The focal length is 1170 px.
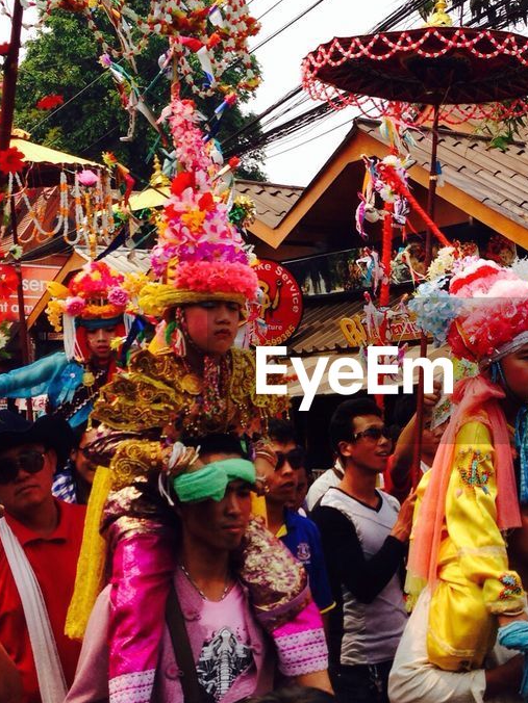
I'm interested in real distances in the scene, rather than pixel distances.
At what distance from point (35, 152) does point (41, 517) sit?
4536 millimetres

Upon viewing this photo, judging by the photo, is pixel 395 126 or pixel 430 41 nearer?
pixel 430 41

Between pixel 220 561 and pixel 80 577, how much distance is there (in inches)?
19.6

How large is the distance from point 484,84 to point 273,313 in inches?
85.4

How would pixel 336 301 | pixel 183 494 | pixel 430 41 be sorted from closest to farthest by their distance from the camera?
pixel 183 494 → pixel 430 41 → pixel 336 301

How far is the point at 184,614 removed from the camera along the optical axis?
3.01m

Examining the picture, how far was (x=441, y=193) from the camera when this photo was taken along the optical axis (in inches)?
500

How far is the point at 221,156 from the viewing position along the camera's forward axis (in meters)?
3.67

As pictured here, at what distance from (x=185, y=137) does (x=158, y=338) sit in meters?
0.60

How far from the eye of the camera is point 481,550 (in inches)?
125

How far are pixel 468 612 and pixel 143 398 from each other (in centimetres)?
105

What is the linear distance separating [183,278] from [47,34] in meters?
25.7

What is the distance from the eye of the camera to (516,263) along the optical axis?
12.3 ft

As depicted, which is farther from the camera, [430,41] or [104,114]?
[104,114]

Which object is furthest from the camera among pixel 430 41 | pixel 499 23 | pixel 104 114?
pixel 104 114

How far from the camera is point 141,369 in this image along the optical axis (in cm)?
326

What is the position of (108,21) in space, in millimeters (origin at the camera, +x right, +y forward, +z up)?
(-454, 3522, 973)

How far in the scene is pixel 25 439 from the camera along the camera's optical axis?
12.6 ft

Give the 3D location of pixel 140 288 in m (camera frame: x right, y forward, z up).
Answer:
(-0.35, 3.42, 0.18)

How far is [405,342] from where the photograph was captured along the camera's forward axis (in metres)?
11.7

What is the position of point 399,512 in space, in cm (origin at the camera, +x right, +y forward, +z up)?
(61, 528, -73)

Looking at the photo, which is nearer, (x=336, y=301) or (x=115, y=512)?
(x=115, y=512)

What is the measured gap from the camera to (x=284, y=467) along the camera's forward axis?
4.95m
